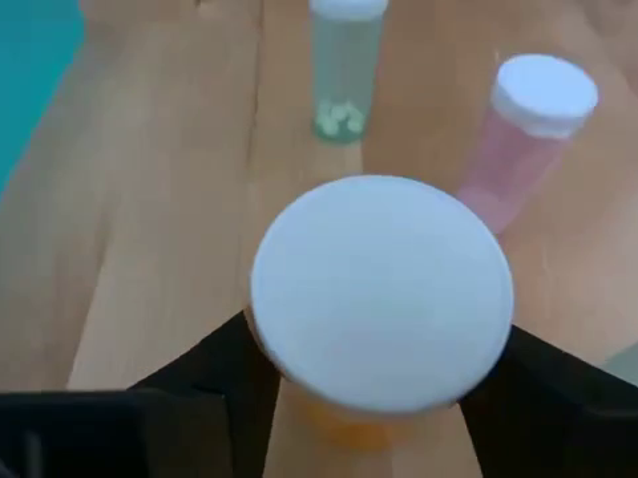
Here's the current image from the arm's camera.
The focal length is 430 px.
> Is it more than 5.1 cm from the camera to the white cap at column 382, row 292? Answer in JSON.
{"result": true}
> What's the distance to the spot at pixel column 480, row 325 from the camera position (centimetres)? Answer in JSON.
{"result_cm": 7.2}
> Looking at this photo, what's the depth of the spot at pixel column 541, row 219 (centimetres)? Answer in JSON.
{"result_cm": 17.0}
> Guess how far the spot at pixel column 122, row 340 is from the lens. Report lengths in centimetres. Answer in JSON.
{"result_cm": 13.9}
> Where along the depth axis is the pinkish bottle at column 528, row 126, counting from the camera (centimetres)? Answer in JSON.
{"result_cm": 11.5}
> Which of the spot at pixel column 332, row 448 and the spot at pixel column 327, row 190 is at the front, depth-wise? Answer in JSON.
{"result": "spot at pixel column 327, row 190"}
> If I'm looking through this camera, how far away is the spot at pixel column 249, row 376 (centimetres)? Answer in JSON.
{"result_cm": 7.0}
